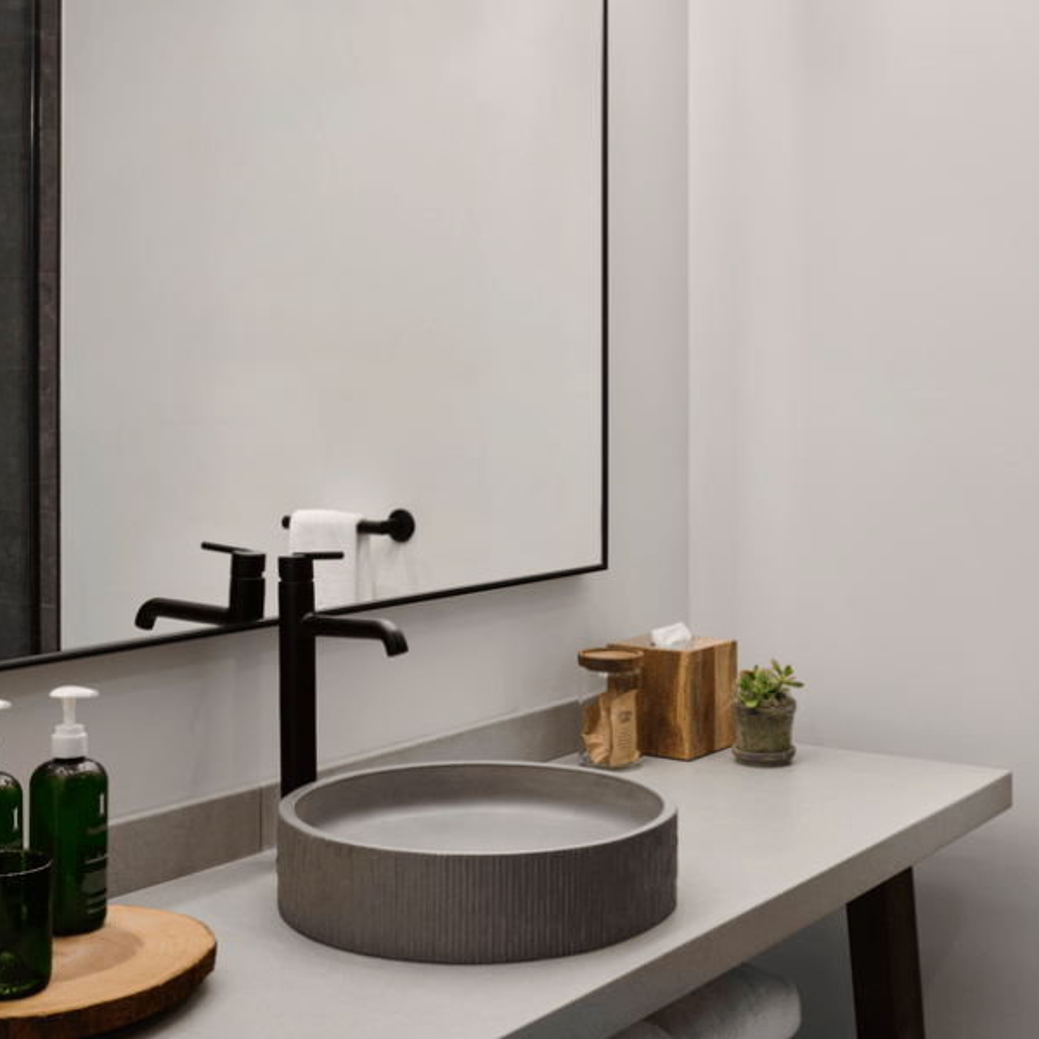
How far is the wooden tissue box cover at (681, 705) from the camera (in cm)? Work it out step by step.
Edges: (607, 647), (737, 647)
True size ≈ 18.3 cm
Apparent size = 737 - 607 = 130 px
Focal length ≈ 1270 px
Distance from the camera = focal length × true size / apparent size = 1270 × 18.3 / 130 = 178.8 cm
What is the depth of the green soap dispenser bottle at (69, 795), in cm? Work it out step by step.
Edges: (69, 685), (69, 934)
True size ≈ 20.3 cm
Apparent size = 934 - 685 = 249 px
Distance from the camera = focal length × true size / apparent size = 1270 × 20.3 / 249 = 103.5 cm
